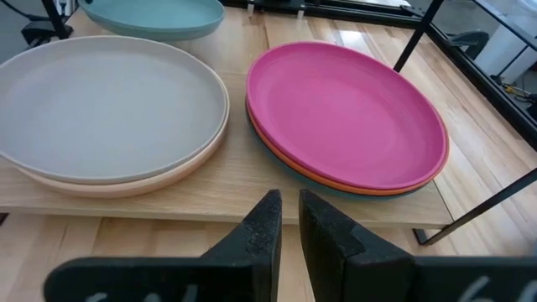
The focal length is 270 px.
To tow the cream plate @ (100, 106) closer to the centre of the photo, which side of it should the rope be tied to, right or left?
Right.
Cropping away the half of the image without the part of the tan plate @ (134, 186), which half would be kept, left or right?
Left.
